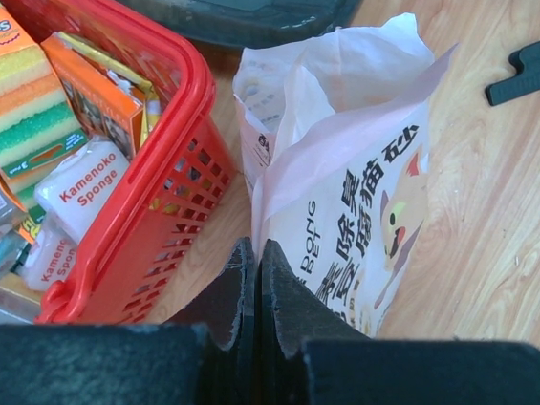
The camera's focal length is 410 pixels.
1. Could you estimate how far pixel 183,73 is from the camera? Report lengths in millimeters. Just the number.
203
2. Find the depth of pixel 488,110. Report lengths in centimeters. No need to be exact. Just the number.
41
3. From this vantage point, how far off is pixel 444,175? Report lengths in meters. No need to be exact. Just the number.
0.41
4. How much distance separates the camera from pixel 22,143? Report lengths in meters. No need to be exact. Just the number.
0.32
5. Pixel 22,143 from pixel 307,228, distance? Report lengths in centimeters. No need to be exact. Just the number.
26
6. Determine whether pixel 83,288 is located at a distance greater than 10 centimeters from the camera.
yes
